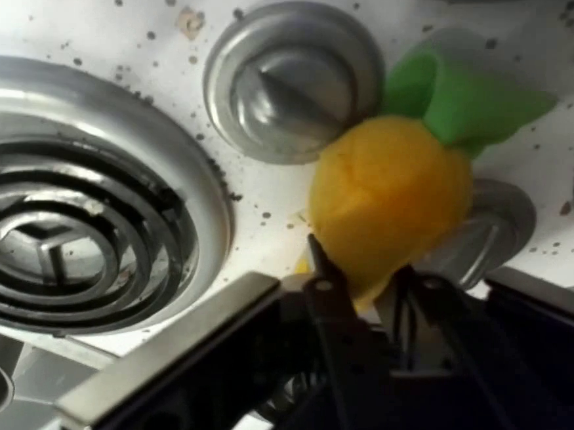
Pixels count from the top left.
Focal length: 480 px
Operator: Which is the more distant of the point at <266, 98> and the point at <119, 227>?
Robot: It's the point at <119, 227>.
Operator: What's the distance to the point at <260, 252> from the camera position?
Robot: About 0.200 m.
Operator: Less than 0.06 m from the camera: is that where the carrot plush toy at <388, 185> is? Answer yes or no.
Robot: No.
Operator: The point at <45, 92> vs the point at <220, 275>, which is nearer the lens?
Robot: the point at <45, 92>
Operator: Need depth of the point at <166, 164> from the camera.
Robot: The depth is 0.152 m.
